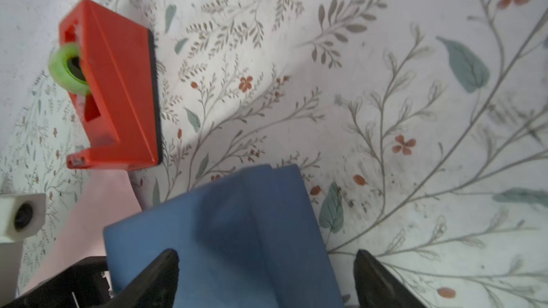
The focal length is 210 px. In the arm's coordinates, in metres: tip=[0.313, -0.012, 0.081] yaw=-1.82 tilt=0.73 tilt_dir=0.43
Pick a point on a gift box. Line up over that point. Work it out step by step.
Gift box: at (228, 236)
Where the gripper would land: (310, 221)
Gap right in the picture ≈ -0.013 m
Gap up in the picture ≈ 0.011 m (as if seen from straight overhead; perspective puts the point's pixel below the landing spot)
Picture right, in the arm's axes = (cos(yaw), sin(yaw)) = (cos(-1.82), sin(-1.82)) = (-0.247, -0.969)
Picture up, in the arm's axes = (-sin(yaw), cos(yaw)) = (0.969, -0.247)
Move = gap right · picture right + gap up · picture up = -0.013 · (-0.247, -0.969) + 0.011 · (0.969, -0.247) = (0.014, 0.010) m
Target = tip + move = (0.313, -0.012) + (0.014, 0.010) = (0.327, -0.002) m
Length of the move = √(0.014² + 0.010²) = 0.017 m
Already lined up (within 0.02 m)? 0.017 < 0.02, so yes
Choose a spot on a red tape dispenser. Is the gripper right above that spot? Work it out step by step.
Red tape dispenser: at (111, 90)
Where the gripper would land: (310, 221)
Gap right in the picture ≈ -0.177 m
Gap up in the picture ≈ 0.106 m
Picture right, in the arm's axes = (cos(yaw), sin(yaw)) = (cos(-1.82), sin(-1.82)) = (-0.247, -0.969)
Picture up, in the arm's axes = (-sin(yaw), cos(yaw)) = (0.969, -0.247)
Move = gap right · picture right + gap up · picture up = -0.177 · (-0.247, -0.969) + 0.106 · (0.969, -0.247) = (0.146, 0.145) m
Target = tip + move = (0.313, -0.012) + (0.146, 0.145) = (0.459, 0.133) m
Length of the move = √(0.146² + 0.145²) = 0.206 m
Lined up (within 0.02 m)? 0.206 ≥ 0.02, so no
